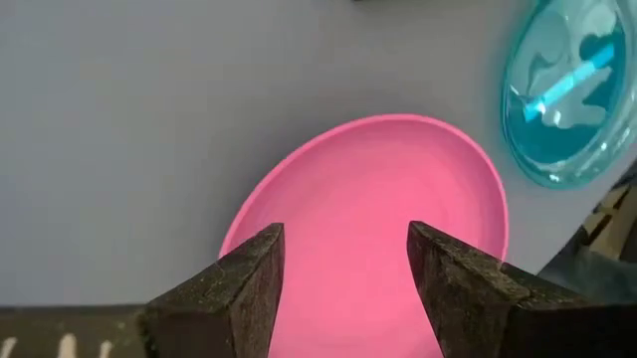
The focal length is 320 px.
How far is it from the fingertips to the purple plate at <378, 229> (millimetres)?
101 millimetres
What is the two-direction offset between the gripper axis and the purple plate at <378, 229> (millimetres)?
right 26 millimetres, down 44 millimetres
